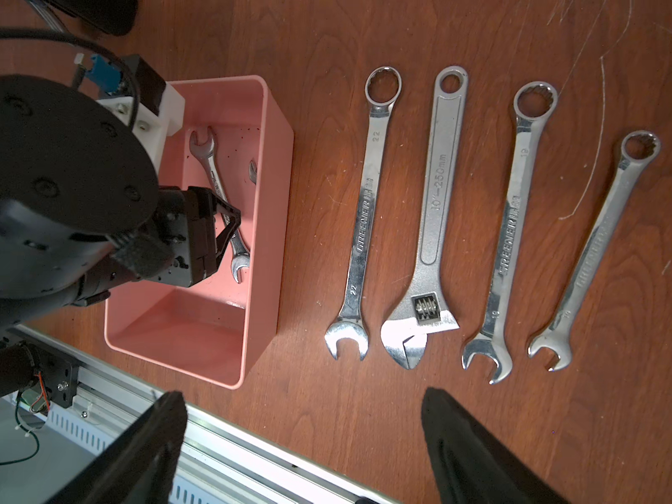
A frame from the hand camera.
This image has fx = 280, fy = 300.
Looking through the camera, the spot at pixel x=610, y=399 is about 9.7 inches away.
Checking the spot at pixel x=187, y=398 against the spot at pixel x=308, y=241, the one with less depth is the spot at pixel x=308, y=241.
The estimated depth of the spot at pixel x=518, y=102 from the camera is 9.6 inches.
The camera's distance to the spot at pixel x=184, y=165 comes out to 12.3 inches.
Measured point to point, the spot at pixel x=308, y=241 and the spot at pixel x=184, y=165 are 6.8 inches apart.
